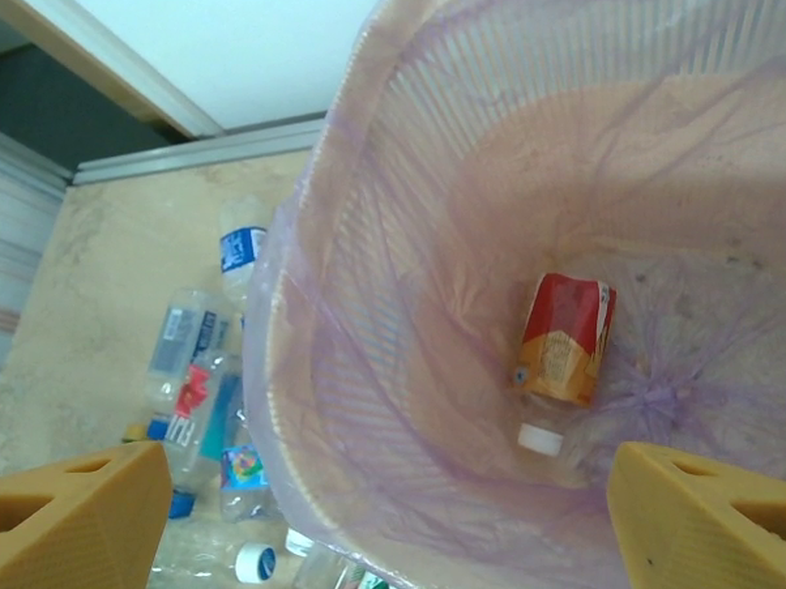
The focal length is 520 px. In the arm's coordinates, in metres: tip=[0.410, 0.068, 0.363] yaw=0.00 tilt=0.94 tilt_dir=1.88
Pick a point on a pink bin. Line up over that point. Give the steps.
Pink bin: at (362, 310)
Spot straight below the gripper: (564, 494)
Gap right in the image ≈ -0.046 m
Gap up in the image ≈ 0.064 m
Image right, in the arm's axes = (cos(yaw), sin(yaw)) = (cos(0.00), sin(0.00)) = (1.000, 0.000)
Image up, in the arm's axes = (-sin(yaw), cos(yaw)) = (0.000, 1.000)
Move = gap right · image right + gap up · image up = -0.046 · (1.000, 0.000) + 0.064 · (0.000, 1.000) = (-0.046, 0.064) m
New position = tip + move = (0.410, 0.068) + (-0.046, 0.064) = (0.364, 0.132) m
Distance to move = √((-0.046)² + 0.064²) = 0.079 m
Lined up before the move (within 0.02 m)? 0.079 ≥ 0.02, so no
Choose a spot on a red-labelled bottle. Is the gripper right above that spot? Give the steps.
Red-labelled bottle: at (564, 338)
Spot straight below the gripper: (564, 494)
Gap right in the image ≈ 0.014 m
Gap up in the image ≈ 0.103 m
Image right, in the arm's axes = (cos(yaw), sin(yaw)) = (cos(0.00), sin(0.00)) = (1.000, 0.000)
Image up, in the arm's axes = (-sin(yaw), cos(yaw)) = (0.000, 1.000)
Move = gap right · image right + gap up · image up = 0.014 · (1.000, 0.000) + 0.103 · (0.000, 1.000) = (0.014, 0.103) m
New position = tip + move = (0.410, 0.068) + (0.014, 0.103) = (0.424, 0.171) m
Distance to move = √(0.014² + 0.103²) = 0.104 m
Lined up (within 0.02 m)? 0.104 ≥ 0.02, so no
